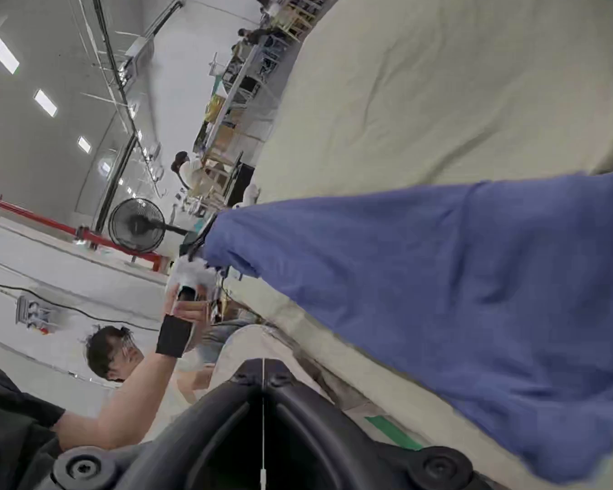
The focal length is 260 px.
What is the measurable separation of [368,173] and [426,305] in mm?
241

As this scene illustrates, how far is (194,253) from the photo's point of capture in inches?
17.51

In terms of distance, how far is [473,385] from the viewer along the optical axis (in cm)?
17.0

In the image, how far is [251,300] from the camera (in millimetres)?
664

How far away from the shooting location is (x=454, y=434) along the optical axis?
169 millimetres

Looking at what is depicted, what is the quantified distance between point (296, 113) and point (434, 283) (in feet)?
2.738

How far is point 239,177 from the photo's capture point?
1.974 m

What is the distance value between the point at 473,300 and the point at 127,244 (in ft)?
5.072

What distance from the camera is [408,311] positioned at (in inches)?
10.05

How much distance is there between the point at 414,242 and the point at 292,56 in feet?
18.725

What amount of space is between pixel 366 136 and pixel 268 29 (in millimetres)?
5916

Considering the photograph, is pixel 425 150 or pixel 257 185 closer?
pixel 425 150

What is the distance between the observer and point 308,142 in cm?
67.8

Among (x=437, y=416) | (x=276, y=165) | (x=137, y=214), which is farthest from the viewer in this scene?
(x=137, y=214)

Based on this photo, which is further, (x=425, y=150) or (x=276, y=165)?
(x=276, y=165)

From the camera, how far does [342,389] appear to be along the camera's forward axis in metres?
0.311

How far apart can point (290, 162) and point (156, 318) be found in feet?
6.114

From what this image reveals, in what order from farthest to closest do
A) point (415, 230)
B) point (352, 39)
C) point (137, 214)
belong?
point (137, 214) → point (352, 39) → point (415, 230)

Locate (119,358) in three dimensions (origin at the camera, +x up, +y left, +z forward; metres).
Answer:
(-0.447, 0.712, 0.753)

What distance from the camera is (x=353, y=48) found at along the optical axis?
61.0 centimetres

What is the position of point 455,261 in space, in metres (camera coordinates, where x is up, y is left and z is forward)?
(-0.014, -0.146, 0.228)

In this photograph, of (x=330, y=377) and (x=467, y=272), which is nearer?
(x=467, y=272)

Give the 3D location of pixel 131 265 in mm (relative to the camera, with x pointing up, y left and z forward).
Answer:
(-175, 1519, 1899)
